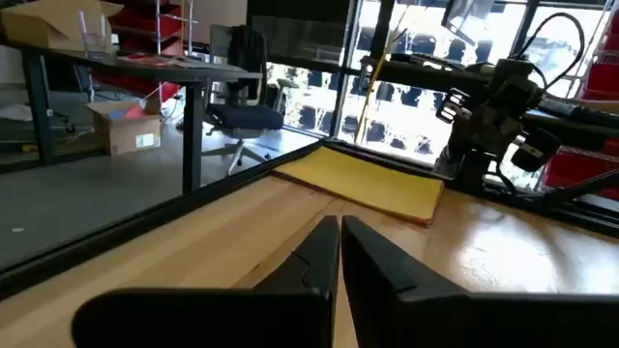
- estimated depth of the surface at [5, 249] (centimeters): 152.3
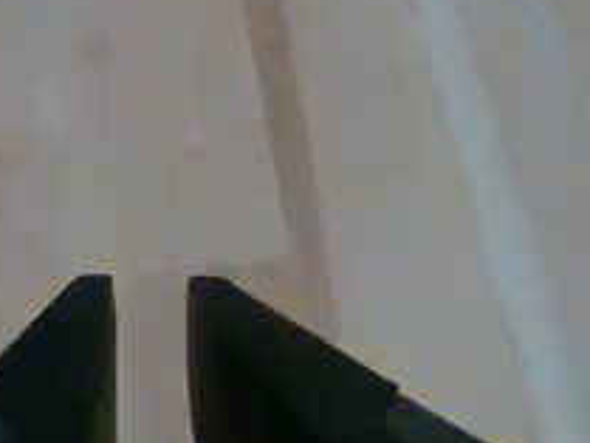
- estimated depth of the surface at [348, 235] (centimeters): 22.4
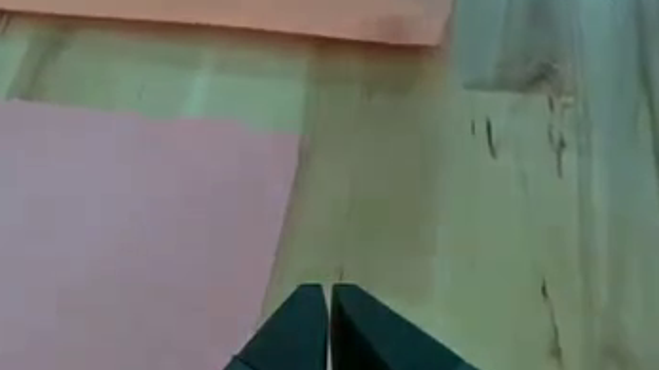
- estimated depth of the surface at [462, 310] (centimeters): 19.0
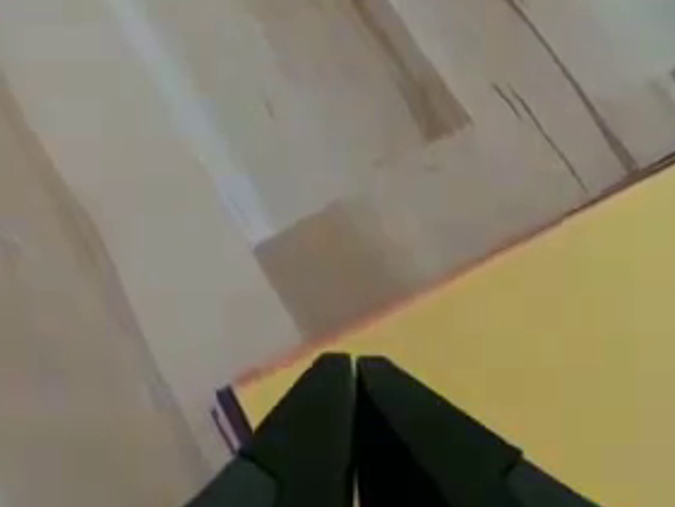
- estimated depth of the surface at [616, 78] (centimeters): 28.1
